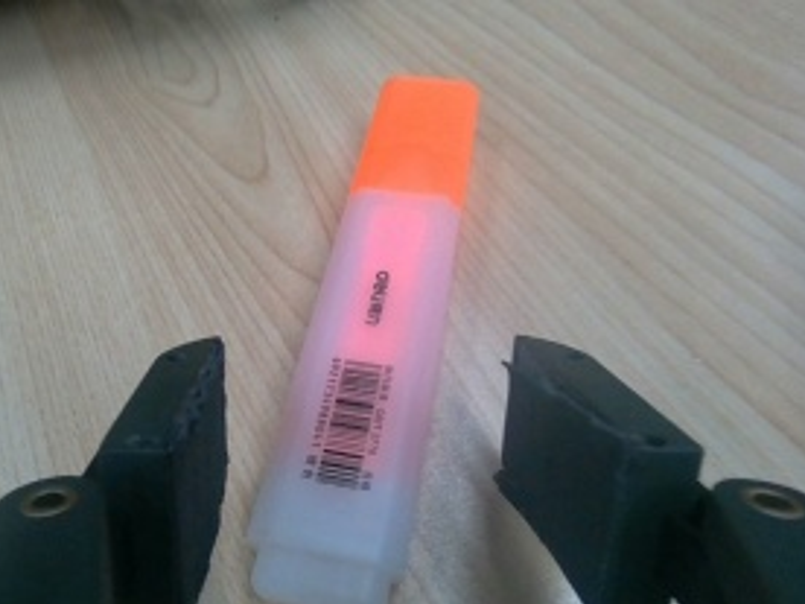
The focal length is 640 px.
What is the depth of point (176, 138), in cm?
17.4
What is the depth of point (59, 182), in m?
0.169
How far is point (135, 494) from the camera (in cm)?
7.0
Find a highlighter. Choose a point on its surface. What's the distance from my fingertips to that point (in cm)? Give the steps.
Where the fingertips would meet: at (364, 386), depth ~ 11.2 cm
Highlighter: at (331, 532), depth ~ 9.9 cm
Forward = object depth - fingertip depth = 9.9 - 11.2 = -1.3 cm
Right of the fingertips ~ -0.6 cm
Down from the fingertips ~ 2.2 cm
Straight-line distance = sqrt(forward**2 + right**2 + down**2) = sqrt((-1.3)**2 + (-0.6)**2 + 2.2**2) = 2.6 cm
